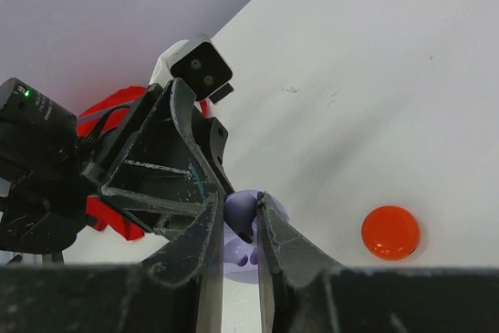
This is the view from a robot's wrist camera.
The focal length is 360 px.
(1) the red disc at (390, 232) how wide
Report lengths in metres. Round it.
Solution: 0.05 metres
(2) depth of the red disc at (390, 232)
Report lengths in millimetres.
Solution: 310 millimetres
